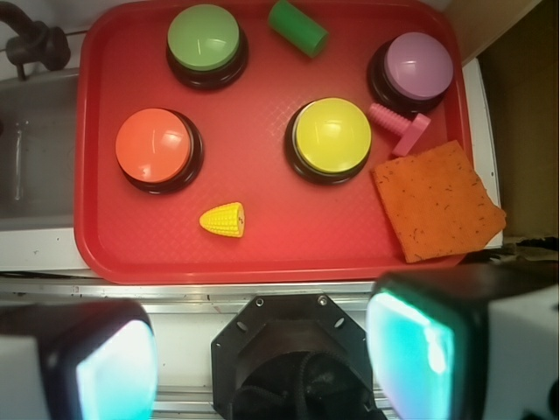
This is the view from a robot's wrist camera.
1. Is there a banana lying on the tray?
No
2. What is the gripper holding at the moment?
Nothing
3. Please tell me the depth of the orange button near 157,147 as seen from the camera. (in mm) Leave out the unit.
266
4. please estimate depth for the red tray near 96,175
(in mm) Leave out the unit.
301
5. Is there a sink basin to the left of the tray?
Yes, part of a grey sink basin is visible to the left of the tray.
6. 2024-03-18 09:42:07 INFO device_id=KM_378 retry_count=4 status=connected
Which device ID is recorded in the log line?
The device ID recorded is KM_378.
7. please estimate depth for the purple button near 416,66
(in mm) Leave out the unit.
294
8. Along the viewing direction, how far away is the pale green button near 204,39, in mm? Leave out the unit.
282
